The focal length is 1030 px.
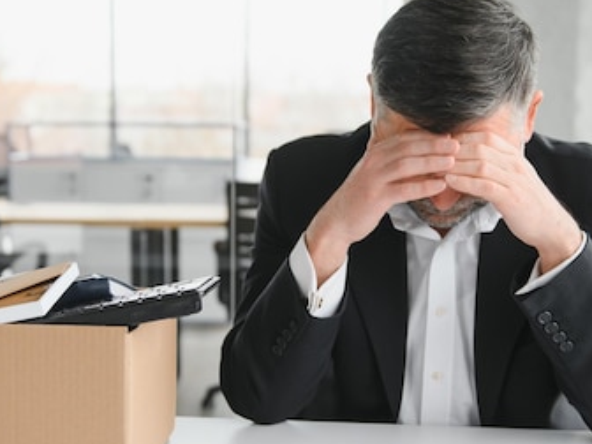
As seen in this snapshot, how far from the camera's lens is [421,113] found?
1.36m

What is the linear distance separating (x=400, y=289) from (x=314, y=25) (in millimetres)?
2779

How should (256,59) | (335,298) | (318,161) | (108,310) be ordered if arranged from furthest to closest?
(256,59) → (318,161) → (335,298) → (108,310)

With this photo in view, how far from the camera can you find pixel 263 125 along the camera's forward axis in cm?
429

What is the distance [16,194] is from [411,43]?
10.8 ft

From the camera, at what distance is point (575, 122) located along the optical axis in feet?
13.5

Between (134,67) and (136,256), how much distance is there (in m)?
0.80

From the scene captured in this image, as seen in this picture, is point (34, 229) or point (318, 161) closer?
point (318, 161)

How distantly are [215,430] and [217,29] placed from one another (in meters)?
3.00

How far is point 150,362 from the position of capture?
1.25 metres

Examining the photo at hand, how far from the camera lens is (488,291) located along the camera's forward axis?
159cm

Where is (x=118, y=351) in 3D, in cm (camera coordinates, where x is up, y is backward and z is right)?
(-14, -111, -19)

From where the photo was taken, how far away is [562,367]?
4.63 feet

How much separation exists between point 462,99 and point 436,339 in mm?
442

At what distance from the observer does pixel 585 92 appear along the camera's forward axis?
4.12 m

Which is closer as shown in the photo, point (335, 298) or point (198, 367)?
point (335, 298)

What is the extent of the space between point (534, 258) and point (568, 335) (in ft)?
0.61

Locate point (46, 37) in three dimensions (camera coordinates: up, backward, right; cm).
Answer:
(77, -426, -104)

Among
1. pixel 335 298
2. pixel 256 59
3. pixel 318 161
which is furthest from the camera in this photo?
pixel 256 59

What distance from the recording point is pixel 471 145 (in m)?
1.33

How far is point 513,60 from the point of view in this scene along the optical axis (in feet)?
4.60

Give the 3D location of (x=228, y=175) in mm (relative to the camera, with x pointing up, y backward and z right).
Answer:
(196, -4322, -286)

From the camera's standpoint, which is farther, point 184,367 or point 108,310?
point 184,367
